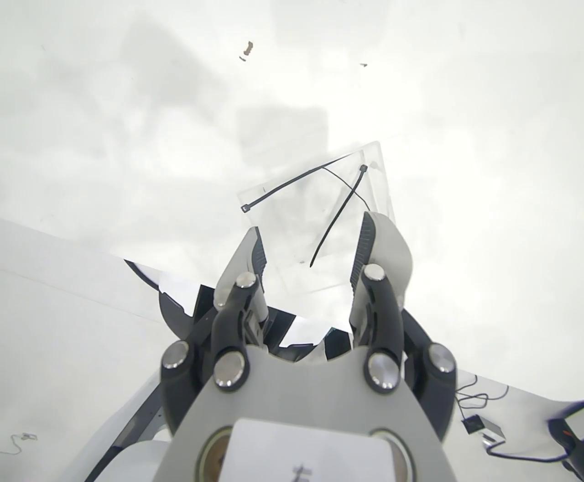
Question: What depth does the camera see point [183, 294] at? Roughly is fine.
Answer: 0.65 meters

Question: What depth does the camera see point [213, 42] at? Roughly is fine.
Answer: 0.13 meters

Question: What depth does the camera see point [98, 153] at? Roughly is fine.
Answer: 0.17 meters

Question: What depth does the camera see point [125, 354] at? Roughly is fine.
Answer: 1.35 meters

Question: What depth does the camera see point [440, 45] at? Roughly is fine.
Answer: 0.13 meters

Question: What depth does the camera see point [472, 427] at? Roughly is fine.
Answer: 1.39 meters

